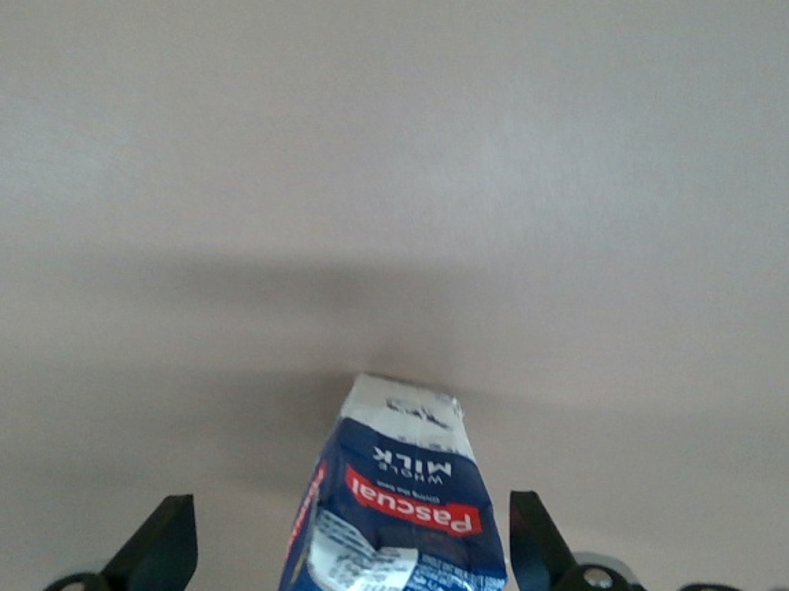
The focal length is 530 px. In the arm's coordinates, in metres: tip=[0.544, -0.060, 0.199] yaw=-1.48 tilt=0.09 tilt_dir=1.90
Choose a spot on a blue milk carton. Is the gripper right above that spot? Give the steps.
Blue milk carton: pixel (395, 553)
Where the gripper would land: (396, 354)
Offset right in the picture ≈ 0.013 m
Offset up in the picture ≈ -0.016 m
Picture right, in the arm's axes = (cos(yaw), sin(yaw)) = (cos(-1.48), sin(-1.48)) = (0.091, -0.996)
Picture up, in the arm's axes = (-sin(yaw), cos(yaw)) = (0.996, 0.091)
Move = offset right · picture right + offset up · picture up = 0.013 · (0.091, -0.996) + (-0.016) · (0.996, 0.091) = (-0.015, -0.014) m
Goal = tip + move = (0.544, -0.060) + (-0.015, -0.014) = (0.529, -0.074) m
Distance to move = √((-0.015)² + (-0.014)²) = 0.021 m
Lined up (within 0.02 m)? 0.021 ≥ 0.02, so no
